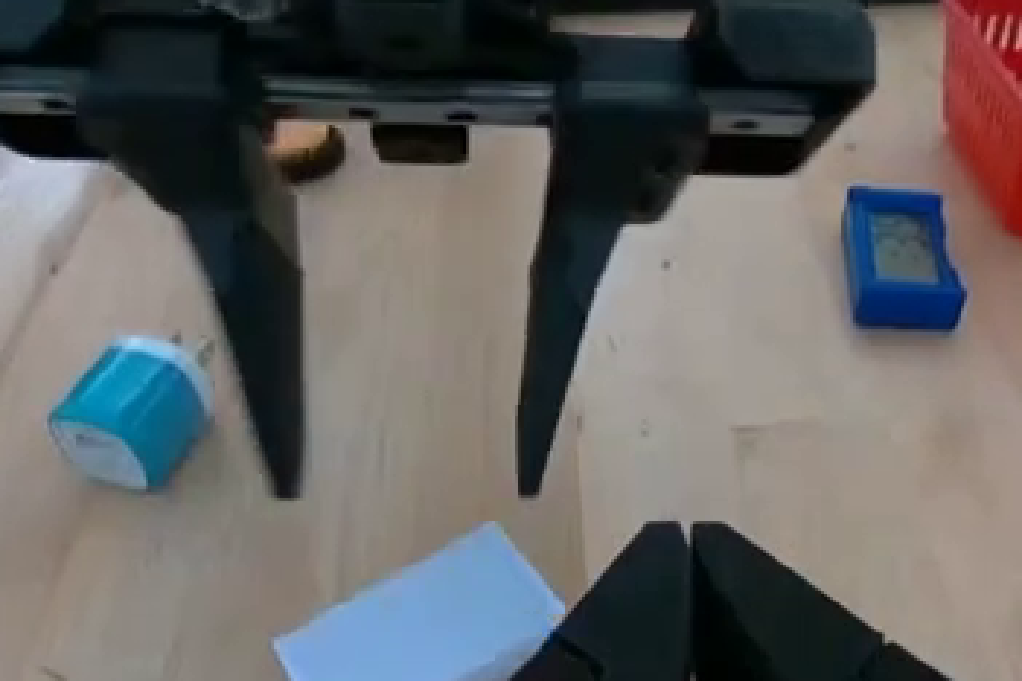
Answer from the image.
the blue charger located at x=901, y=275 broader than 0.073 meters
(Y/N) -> N.
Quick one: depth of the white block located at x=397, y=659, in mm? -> The white block located at x=397, y=659 sits about 217 millimeters away.
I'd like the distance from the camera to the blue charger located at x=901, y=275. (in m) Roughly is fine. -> Its depth is about 0.32 meters.
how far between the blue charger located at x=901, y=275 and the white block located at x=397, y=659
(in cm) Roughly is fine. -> Around 21 centimeters, point to point.
